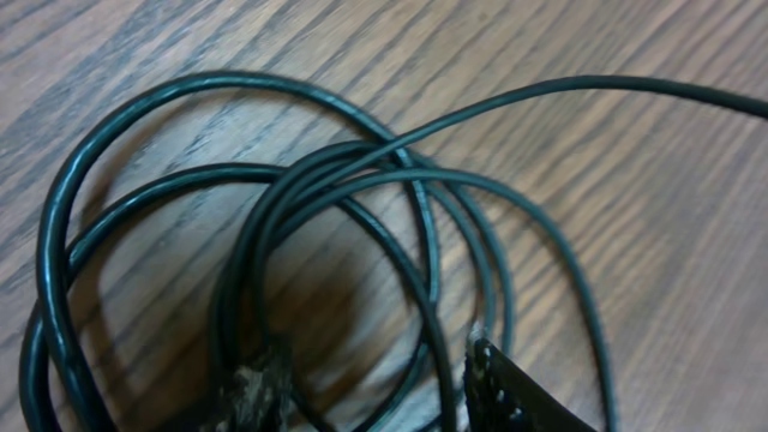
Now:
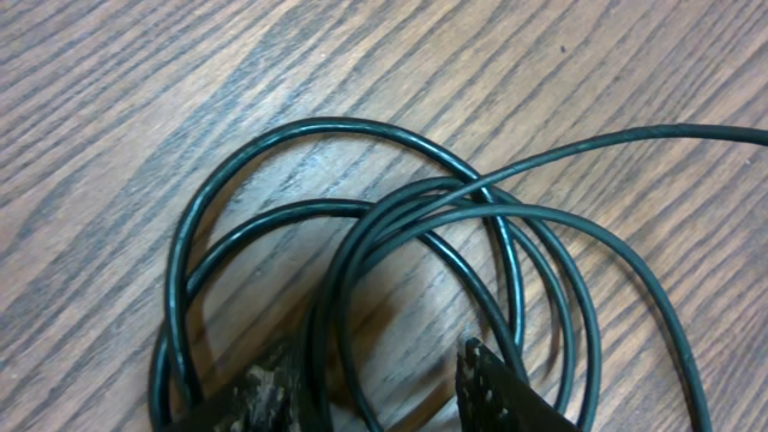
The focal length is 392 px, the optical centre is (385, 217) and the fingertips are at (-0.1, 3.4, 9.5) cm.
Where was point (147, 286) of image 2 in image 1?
[25, 261]
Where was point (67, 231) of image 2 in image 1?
out of view
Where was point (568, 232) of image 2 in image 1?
[487, 197]
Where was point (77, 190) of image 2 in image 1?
out of view
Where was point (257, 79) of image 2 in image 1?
[155, 32]
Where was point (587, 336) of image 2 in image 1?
[504, 299]
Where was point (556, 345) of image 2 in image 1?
[475, 308]
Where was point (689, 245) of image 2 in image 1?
[597, 210]
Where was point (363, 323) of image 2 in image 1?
[279, 293]
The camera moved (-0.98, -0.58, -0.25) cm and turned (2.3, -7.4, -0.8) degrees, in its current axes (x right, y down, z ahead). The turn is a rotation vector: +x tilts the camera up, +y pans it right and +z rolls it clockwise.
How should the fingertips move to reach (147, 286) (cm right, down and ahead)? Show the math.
Same point in image 1: (25, 261)
Lens distortion: small
With the camera's turn undone = (25, 261) rotated by (-2.3, 7.4, 0.8) degrees = (107, 268)
Parallax in x = 107 - 147 = -40 px
Pixels from centre = 107 - 385 = -278 px
Depth = (focal length · move right - pixels from centre · move ahead) / parallax = (392 · (-0.98) - (-278) · (-0.25)) / (-40) = (-384.16 - 69.5) / (-40) = -453.66 / (-40) = 11.3 cm
Right of the camera = (x - centre x) · depth / focal length = (147 - 385) · 11.3 / 392 = -6.9 cm
Down from the camera = (y - centre y) · depth / focal length = (286 - 217) · 11.3 / 392 = 2.0 cm
From the fingertips = (right, down, depth) - fingertips = (-6.9, 2.0, 11.3) - (-0.1, 3.4, 9.5) = (-6.8, -1.4, 1.8) cm
If I closed now, would that point be between the fingertips? no
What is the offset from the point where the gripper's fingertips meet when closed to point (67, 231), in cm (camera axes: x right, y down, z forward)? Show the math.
Same point in image 1: out of view, so can't triangulate
Depth by eye ≈ 11.1 cm
Right of the camera = (x - centre x) · depth / focal length = (67 - 385) · 11.1 / 392 = -9.0 cm
Down from the camera = (y - centre y) · depth / focal length = (231 - 217) · 11.1 / 392 = 0.4 cm
From the fingertips = (right, down, depth) - fingertips = (-9.0, 0.4, 11.1) - (-0.1, 3.4, 9.5) = (-8.9, -3.0, 1.6) cm
If I closed now, would that point be between the fingertips? no
